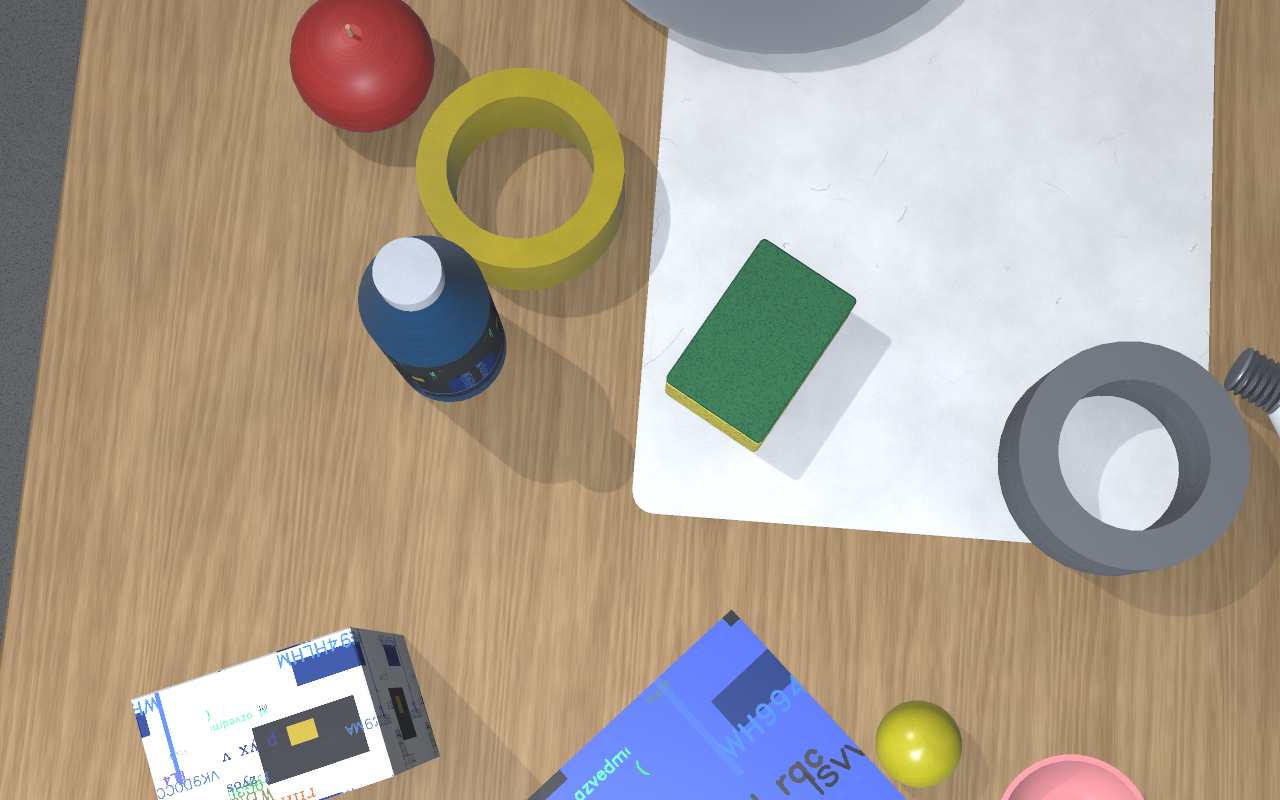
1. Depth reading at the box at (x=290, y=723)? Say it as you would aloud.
Sixty-seven centimetres
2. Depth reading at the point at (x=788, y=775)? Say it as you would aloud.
Eighty-one centimetres
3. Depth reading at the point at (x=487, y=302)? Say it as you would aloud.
Seventy-five centimetres
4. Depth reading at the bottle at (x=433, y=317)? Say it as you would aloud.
Seventy-two centimetres
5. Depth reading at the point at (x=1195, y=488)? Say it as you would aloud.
Eighty-one centimetres
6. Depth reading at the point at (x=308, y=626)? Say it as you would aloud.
Eighty-three centimetres
